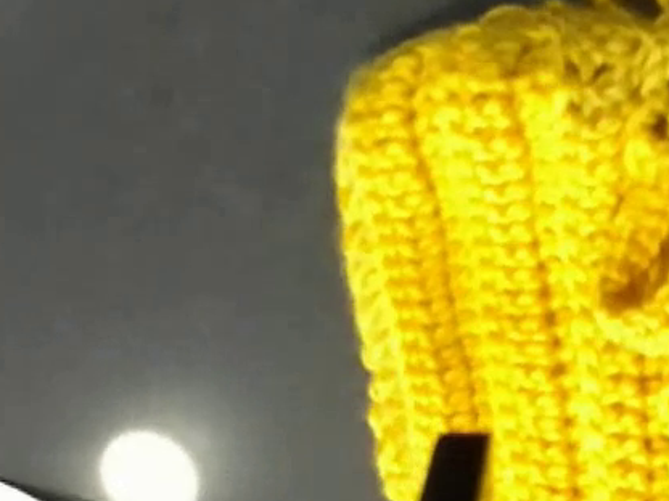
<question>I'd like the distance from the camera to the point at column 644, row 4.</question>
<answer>27.6 cm</answer>
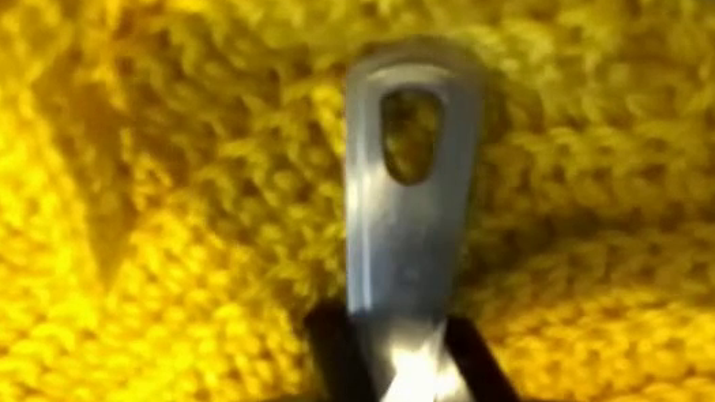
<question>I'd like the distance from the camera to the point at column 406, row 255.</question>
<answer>15.4 cm</answer>
